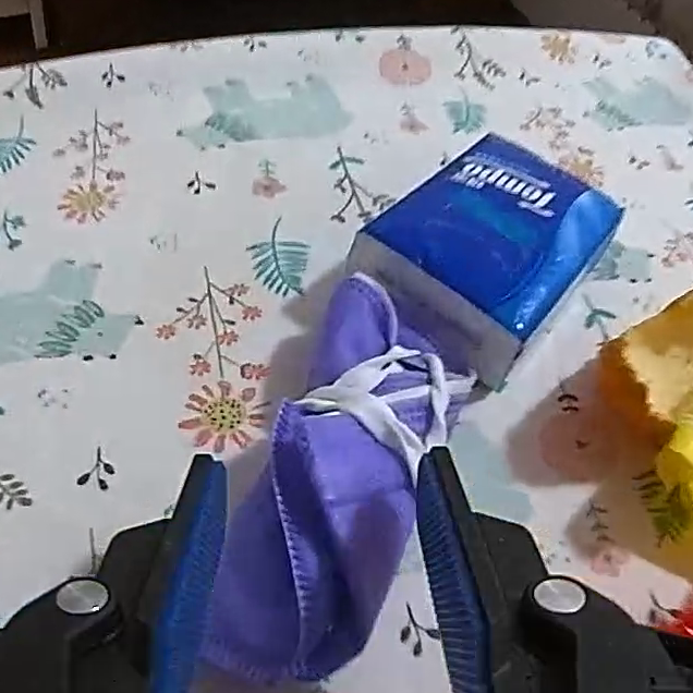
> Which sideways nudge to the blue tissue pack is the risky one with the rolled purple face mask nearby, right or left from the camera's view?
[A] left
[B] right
[A] left
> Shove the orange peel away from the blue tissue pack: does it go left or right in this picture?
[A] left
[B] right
[B] right
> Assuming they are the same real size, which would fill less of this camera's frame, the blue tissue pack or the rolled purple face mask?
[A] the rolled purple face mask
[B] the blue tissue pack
[B] the blue tissue pack
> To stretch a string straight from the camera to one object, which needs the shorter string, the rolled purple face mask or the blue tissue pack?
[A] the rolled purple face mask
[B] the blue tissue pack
[A] the rolled purple face mask
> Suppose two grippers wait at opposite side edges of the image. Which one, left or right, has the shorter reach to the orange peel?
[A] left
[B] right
[B] right
